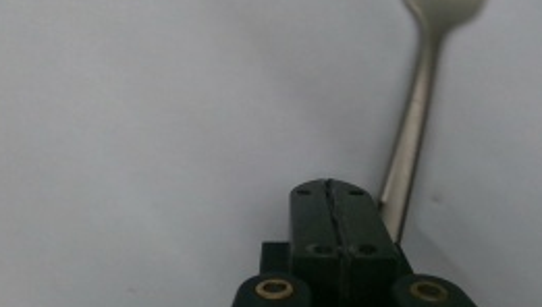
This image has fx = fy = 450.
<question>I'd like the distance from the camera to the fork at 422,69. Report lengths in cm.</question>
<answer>11.6cm</answer>
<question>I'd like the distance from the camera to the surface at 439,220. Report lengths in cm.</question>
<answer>10.9cm</answer>
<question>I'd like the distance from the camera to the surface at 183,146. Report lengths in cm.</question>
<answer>11.4cm</answer>
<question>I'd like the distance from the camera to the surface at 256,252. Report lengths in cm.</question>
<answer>10.9cm</answer>
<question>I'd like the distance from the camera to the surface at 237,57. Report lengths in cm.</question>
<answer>11.8cm</answer>
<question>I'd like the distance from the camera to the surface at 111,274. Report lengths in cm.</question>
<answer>10.8cm</answer>
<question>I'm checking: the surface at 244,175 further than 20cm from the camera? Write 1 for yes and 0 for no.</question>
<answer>0</answer>
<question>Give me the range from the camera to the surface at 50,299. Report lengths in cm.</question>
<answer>10.7cm</answer>
